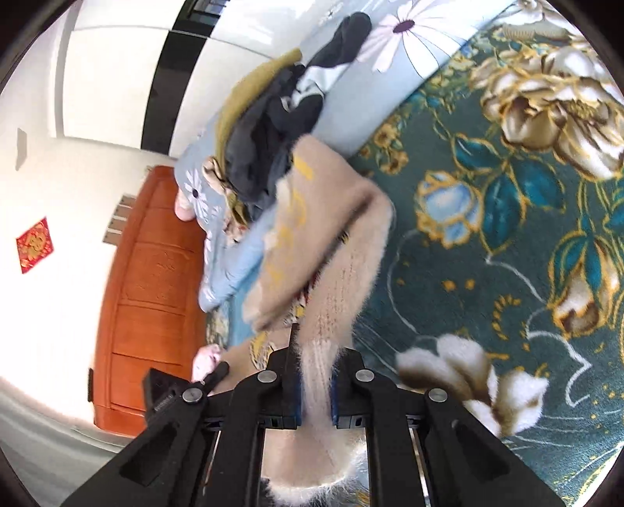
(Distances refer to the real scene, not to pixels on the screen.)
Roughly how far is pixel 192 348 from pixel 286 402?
3.999ft

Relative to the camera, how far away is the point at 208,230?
1.034 metres

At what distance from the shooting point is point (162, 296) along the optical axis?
42.29 inches

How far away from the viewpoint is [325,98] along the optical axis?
36.7cm

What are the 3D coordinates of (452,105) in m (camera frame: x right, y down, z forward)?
(0.153, -0.176, 0.179)

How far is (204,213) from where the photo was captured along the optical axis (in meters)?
1.061

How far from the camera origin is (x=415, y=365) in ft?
0.593

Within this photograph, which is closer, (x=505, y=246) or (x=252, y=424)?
(x=252, y=424)

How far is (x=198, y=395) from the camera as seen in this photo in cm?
6.4

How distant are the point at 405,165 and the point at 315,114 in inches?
9.07

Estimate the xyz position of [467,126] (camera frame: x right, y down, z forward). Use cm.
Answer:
(15.2, -13.8, 16.5)

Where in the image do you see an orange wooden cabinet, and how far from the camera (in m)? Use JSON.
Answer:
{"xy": [148, 296], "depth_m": 1.033}

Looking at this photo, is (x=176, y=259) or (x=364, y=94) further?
(x=176, y=259)

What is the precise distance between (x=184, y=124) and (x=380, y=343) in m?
1.950

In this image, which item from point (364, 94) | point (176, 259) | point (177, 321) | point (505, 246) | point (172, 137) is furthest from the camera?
point (172, 137)

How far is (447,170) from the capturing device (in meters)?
0.188

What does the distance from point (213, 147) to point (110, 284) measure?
2.933 feet

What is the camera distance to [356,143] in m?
0.308
